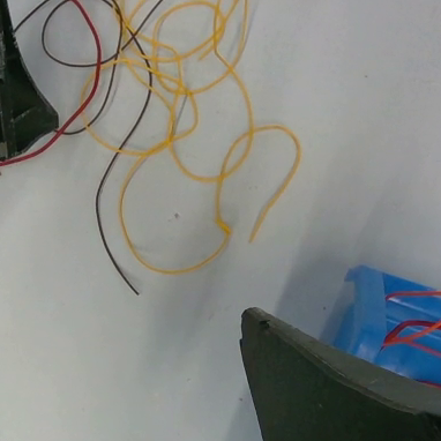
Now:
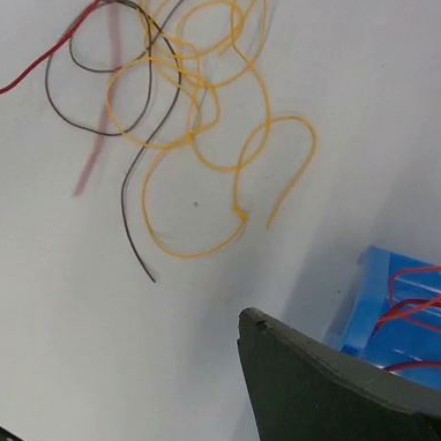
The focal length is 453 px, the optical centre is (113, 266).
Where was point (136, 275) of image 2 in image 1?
[114, 290]
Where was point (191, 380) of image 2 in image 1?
[173, 400]
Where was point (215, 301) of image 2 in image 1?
[198, 318]
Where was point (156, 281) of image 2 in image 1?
[139, 293]
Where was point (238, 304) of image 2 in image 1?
[224, 319]
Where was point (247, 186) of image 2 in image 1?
[230, 198]
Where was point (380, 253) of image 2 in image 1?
[372, 273]
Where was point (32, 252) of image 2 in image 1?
[1, 265]
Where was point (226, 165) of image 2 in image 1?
[208, 175]
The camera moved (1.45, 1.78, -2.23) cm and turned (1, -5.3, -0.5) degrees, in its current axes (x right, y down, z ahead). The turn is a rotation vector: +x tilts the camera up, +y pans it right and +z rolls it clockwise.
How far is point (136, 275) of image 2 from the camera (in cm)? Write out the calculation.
In image 1: (114, 290)
Lens distortion: small
With the camera's turn undone = (114, 290) rotated by (-1, 5.3, 0.5) degrees = (156, 298)
Disparity in y = 298 − 275 = 23 px
Pixels from centre = 298 − 266 = 32 px
Depth = (focal length × move down − pixels from centre × move ahead) ÷ disparity = (453 × 1.78 − 32 × (-2.23)) ÷ 23 = (806.34 − (-71.36)) ÷ 23 = 877.7 ÷ 23 = 38.2 cm
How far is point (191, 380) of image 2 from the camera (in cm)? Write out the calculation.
In image 1: (173, 400)
Lens distortion: small
With the camera's turn undone = (173, 400) rotated by (-1, 5.3, 0.5) degrees = (215, 412)
Disparity in y = 412 − 380 = 32 px
Pixels from centre = 412 − 266 = 146 px
Depth = (focal length × move down − pixels from centre × move ahead) ÷ disparity = (453 × 1.78 − 146 × (-2.23)) ÷ 32 = (806.34 − (-325.58)) ÷ 32 = 1131.92 ÷ 32 = 35.4 cm
